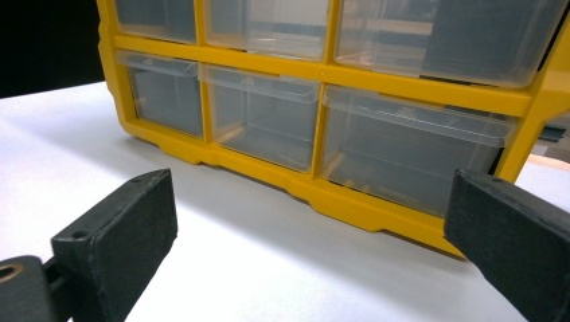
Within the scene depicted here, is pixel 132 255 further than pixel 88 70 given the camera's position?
No

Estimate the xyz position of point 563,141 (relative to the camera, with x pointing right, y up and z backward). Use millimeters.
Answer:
(1046, 72, -1087)

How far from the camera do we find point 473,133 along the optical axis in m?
0.171

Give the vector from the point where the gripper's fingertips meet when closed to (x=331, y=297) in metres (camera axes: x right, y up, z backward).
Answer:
(0.020, -0.076, -0.064)

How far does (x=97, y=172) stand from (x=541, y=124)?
1.146 ft

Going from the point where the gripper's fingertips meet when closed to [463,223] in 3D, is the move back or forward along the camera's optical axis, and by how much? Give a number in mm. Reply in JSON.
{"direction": "back", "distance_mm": 24}

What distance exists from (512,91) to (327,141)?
0.397 ft

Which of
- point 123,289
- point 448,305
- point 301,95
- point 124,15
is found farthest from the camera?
point 124,15

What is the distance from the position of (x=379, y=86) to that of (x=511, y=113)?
7.3cm

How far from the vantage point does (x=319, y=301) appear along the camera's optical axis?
0.173m

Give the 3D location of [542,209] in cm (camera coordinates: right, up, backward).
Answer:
(6.1, -1.2, -6.9)

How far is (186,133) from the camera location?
0.319 meters

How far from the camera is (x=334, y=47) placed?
0.660 feet

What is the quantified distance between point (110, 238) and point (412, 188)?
20.3cm

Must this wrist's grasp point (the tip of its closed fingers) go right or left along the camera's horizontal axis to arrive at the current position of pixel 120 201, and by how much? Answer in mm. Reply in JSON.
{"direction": "left", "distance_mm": 50}

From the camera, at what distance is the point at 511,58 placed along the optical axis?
0.156 meters

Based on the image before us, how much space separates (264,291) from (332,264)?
0.050m

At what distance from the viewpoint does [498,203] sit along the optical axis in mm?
76

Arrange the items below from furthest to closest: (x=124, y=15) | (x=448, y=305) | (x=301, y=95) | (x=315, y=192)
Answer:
(x=124, y=15)
(x=315, y=192)
(x=301, y=95)
(x=448, y=305)

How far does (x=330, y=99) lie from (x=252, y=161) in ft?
0.336

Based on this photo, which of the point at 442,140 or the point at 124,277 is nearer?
the point at 124,277

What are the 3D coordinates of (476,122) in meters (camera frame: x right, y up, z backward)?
(0.112, 0.022, -0.170)

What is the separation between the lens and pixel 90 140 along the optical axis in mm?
354

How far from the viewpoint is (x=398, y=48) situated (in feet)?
0.599

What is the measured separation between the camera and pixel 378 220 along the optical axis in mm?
221

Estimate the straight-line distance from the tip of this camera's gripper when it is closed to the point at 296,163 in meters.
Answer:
0.147

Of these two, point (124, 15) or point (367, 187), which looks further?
point (124, 15)
